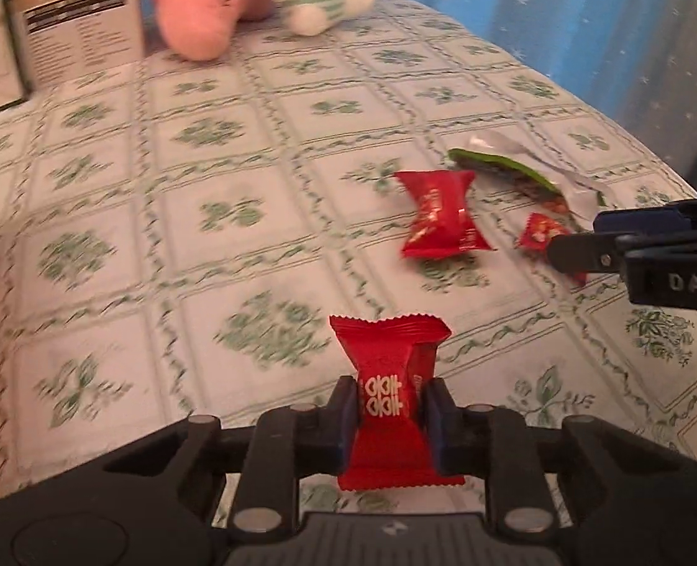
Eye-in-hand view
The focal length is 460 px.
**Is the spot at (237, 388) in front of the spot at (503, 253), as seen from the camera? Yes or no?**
yes

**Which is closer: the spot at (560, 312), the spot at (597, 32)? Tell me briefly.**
Should be the spot at (560, 312).

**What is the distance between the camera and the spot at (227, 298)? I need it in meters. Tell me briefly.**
0.232 metres, roughly.

